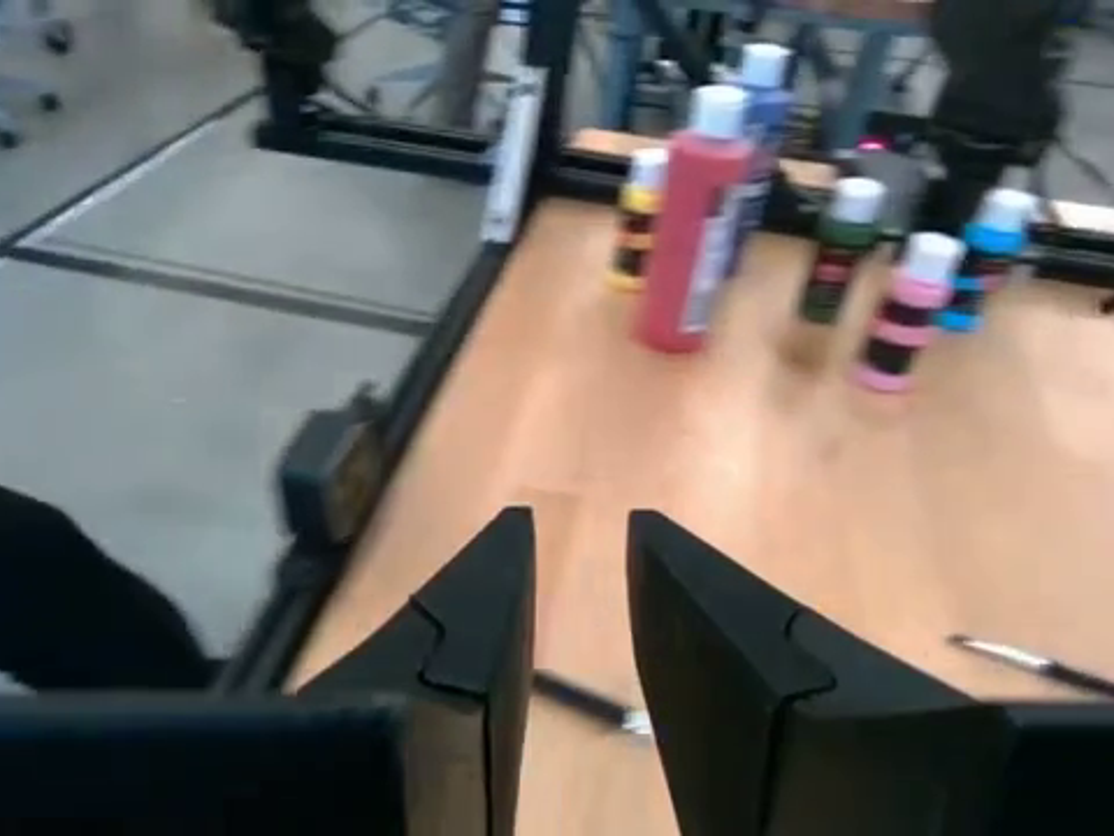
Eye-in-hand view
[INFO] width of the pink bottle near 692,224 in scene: 46mm
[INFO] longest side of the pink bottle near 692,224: 164mm
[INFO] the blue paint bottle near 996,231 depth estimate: 515mm
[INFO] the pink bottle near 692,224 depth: 451mm
